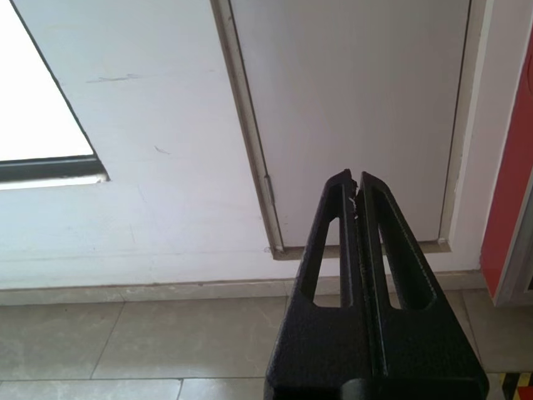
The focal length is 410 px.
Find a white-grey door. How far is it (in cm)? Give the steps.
Location: (356, 98)
Edges: (253, 110), (455, 110)
Size in pixels = 455 - 253 = 202 px
Real size ≈ 48.2 cm
Depth = focal length * real size / size in pixels = 410 * 48.2 / 202 = 97.8 cm
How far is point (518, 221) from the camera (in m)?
0.925
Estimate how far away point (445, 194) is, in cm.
113.3
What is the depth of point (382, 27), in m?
0.856
